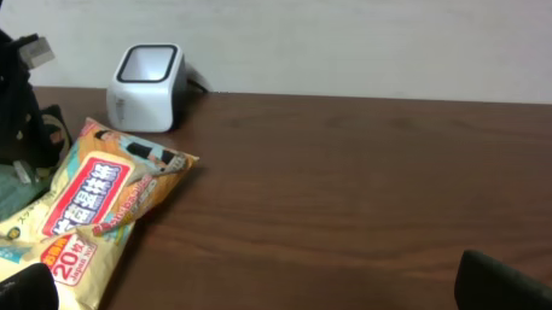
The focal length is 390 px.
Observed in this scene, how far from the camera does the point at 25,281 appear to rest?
7.8 cm

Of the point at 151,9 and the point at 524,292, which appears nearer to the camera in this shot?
the point at 524,292

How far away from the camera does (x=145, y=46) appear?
0.541m

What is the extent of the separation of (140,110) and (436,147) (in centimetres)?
36.4

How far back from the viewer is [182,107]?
56.2 cm

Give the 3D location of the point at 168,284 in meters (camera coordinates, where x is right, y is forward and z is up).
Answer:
(-0.084, 0.300, -0.101)

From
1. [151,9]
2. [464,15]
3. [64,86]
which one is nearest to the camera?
[464,15]

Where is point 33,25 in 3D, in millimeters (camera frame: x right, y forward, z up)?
(-391, 599, 208)

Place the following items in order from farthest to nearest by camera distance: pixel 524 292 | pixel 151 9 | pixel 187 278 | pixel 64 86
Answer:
pixel 64 86
pixel 151 9
pixel 187 278
pixel 524 292

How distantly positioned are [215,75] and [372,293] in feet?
1.382

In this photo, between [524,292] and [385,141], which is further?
[385,141]

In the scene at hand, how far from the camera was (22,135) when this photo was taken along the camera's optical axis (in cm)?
33.2

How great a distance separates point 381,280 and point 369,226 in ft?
0.199

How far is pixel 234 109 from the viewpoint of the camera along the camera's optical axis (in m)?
0.570

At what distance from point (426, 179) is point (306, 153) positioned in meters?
0.132

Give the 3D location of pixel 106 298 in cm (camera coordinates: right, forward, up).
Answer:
(-12.8, 28.7, -10.8)

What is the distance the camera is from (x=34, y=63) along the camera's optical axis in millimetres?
340

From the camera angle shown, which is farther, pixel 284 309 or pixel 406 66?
pixel 406 66

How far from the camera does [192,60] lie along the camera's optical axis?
60.1 cm

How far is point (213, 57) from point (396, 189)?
1.125 feet

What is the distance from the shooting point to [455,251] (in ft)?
1.089

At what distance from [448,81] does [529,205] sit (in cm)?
24.4

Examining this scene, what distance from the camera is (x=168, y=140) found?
1.609 feet
